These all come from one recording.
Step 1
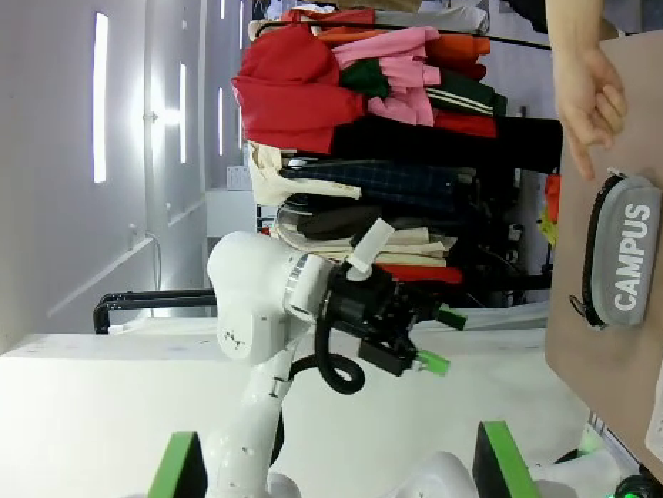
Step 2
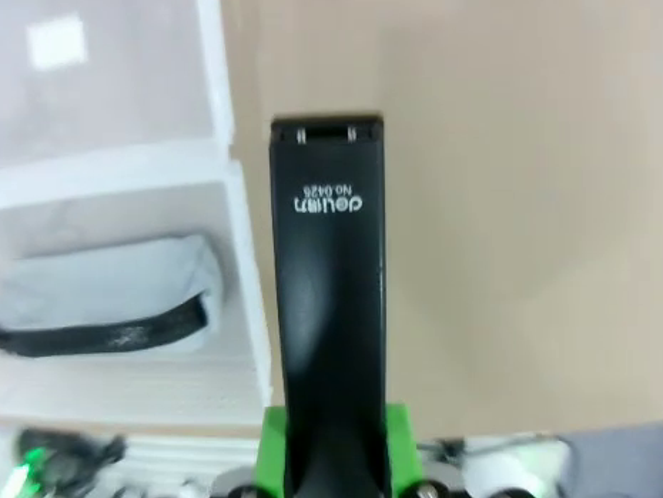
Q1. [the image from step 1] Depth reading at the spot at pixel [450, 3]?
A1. Approximately 3.23 m.

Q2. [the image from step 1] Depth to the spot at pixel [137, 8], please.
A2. It's roughly 3.36 m from the lens.

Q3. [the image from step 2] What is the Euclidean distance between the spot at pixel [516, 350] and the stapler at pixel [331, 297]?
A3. Looks like 0.39 m.

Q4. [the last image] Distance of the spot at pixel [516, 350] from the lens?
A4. 0.45 m, roughly.

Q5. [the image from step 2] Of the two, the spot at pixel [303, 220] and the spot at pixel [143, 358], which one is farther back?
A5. I think the spot at pixel [143, 358].

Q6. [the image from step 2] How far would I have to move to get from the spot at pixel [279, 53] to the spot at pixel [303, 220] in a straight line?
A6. Straight line: 0.28 m.

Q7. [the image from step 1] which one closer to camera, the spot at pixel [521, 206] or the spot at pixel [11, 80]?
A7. Pretty sure it's the spot at pixel [11, 80].

